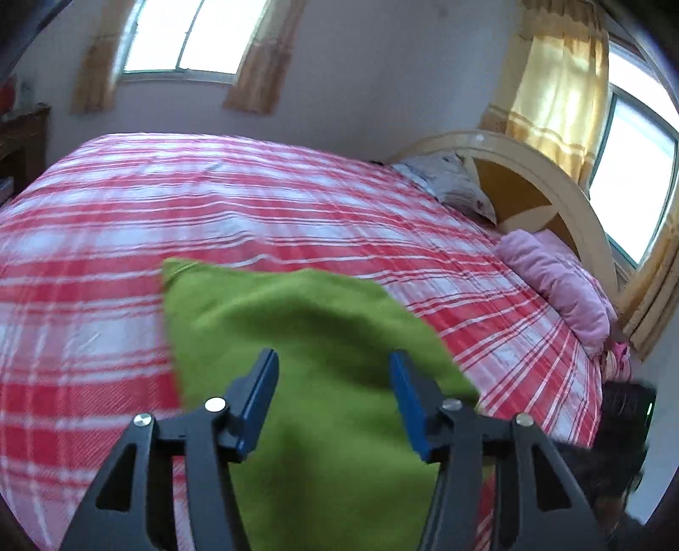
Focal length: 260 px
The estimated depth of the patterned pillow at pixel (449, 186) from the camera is 1064 mm.
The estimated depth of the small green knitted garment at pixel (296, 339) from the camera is 171 mm.
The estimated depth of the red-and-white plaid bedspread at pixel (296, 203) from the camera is 503 mm.
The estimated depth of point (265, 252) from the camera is 327 mm.
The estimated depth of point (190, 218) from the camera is 340 mm.
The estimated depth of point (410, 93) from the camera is 1559 mm.
